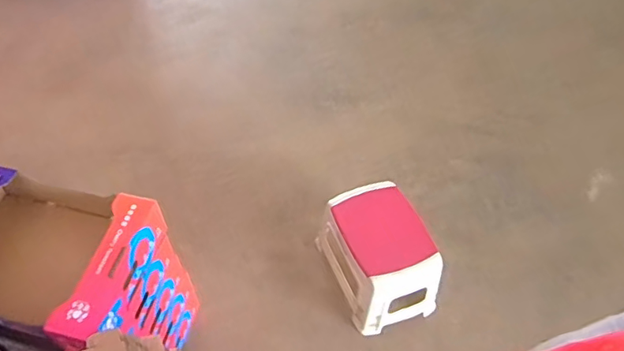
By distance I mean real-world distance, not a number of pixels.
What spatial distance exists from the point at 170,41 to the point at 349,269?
124.2 cm

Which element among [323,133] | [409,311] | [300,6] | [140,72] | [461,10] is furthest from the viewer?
[461,10]

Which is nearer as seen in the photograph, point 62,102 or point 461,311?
point 461,311

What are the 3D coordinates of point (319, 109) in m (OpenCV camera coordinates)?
(0.022, -0.224, 1.787)

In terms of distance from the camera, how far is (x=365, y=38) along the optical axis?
7.876ft

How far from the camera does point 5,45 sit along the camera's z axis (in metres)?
2.10

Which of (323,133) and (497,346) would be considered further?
(323,133)

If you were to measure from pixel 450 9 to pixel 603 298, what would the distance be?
1.58m

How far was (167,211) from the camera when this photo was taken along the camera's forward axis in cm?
155.1

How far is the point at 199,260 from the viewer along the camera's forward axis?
1.51 metres

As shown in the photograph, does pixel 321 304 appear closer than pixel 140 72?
Yes

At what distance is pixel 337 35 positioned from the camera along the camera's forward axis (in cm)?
239.4

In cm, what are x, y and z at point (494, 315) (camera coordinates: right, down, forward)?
(50.3, 39.2, 147.7)

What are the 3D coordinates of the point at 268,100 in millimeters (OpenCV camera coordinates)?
(-148, -247, 1731)

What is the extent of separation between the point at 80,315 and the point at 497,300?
112.1cm

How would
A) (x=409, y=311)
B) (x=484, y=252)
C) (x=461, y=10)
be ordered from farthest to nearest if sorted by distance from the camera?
(x=461, y=10)
(x=484, y=252)
(x=409, y=311)

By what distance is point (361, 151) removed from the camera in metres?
1.74

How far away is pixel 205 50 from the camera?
194.1 centimetres

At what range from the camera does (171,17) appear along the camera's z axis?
215.9cm

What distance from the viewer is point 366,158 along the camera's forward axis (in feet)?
5.68

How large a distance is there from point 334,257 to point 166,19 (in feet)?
4.31

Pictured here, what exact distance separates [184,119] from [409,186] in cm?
80.0

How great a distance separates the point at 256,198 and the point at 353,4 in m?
1.26
